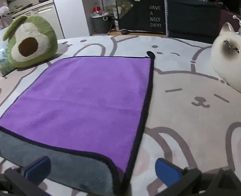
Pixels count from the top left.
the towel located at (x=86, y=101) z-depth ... 0.291 m
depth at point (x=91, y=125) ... 0.248 m
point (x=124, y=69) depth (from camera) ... 0.362 m
